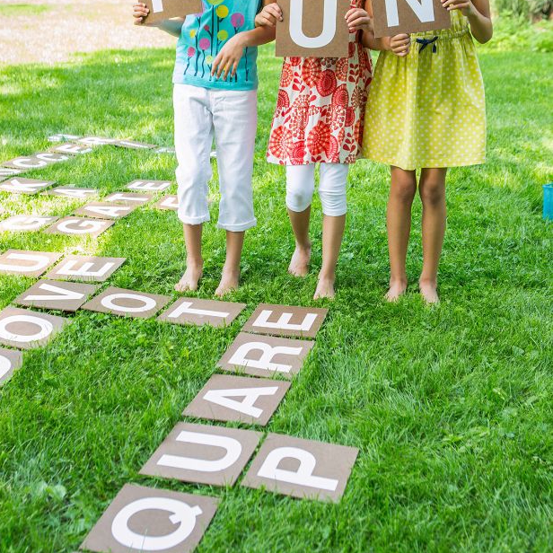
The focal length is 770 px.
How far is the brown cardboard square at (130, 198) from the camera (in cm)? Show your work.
Edges: (105, 198), (151, 200)
Actual size ≈ 28.1 cm
Size in pixels = √((151 - 105)² + (200 - 198)²) = 46 px
Depth = focal length · actual size / size in pixels = 770 · 28.1 / 46 = 470.4 cm
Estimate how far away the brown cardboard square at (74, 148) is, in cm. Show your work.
Edges: (55, 146), (89, 152)
Actual size ≈ 25.5 cm
Size in pixels = √((89 - 55)² + (152 - 146)²) = 35 px
Depth = focal length · actual size / size in pixels = 770 · 25.5 / 35 = 561.0 cm
